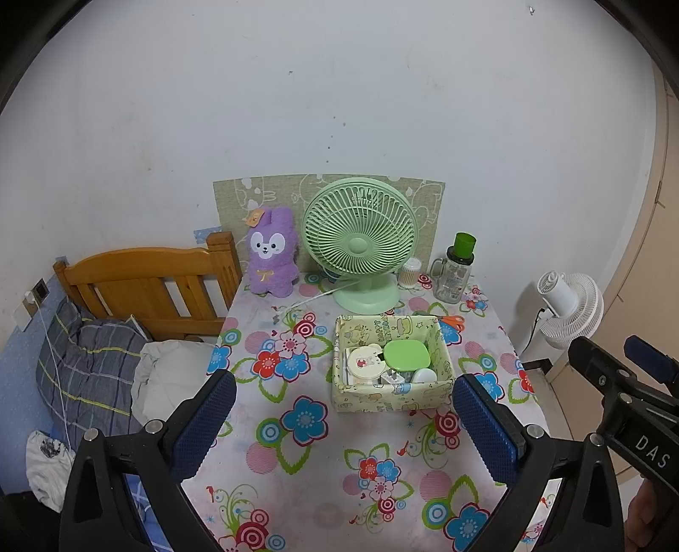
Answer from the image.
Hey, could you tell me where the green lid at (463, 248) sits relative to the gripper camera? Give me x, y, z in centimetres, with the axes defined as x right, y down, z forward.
(28.3, -11.4, 55.9)

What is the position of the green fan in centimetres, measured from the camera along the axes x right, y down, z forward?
(2.9, -12.0, 42.7)

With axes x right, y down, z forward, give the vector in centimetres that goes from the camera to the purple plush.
(-16.9, -13.5, 60.2)

